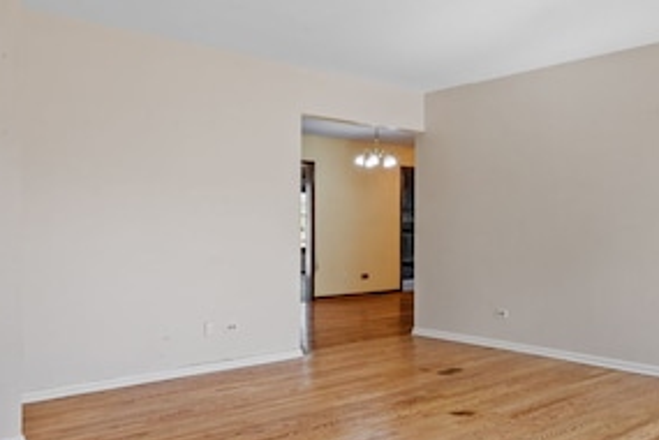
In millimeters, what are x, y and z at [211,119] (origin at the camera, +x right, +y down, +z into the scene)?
(-913, -809, 5082)

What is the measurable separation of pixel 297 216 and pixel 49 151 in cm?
201

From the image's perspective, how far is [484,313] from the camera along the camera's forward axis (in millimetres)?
5911

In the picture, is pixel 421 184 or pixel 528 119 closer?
pixel 528 119

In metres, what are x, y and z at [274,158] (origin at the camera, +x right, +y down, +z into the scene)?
(-0.45, -0.53, 5.41)

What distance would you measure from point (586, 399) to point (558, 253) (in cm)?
162

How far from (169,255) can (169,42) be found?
163 centimetres

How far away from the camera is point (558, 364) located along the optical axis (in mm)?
4996

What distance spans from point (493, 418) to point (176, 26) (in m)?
3.48

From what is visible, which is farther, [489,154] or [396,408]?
[489,154]

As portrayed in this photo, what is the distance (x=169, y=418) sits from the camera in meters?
3.86

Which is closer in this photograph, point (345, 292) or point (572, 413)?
point (572, 413)

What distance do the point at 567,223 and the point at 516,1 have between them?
214 centimetres

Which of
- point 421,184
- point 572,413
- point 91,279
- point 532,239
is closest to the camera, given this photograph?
point 572,413

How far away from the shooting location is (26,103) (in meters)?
4.29

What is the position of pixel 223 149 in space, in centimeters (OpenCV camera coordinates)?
(-83, -57, 514)

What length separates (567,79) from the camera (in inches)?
206

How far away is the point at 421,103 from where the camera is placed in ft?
21.6

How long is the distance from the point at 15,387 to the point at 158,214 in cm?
172

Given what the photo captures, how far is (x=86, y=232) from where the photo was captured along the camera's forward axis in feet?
14.9

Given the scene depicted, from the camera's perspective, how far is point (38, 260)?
436cm

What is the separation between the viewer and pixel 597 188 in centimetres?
497

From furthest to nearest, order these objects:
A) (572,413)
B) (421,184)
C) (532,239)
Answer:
(421,184) → (532,239) → (572,413)
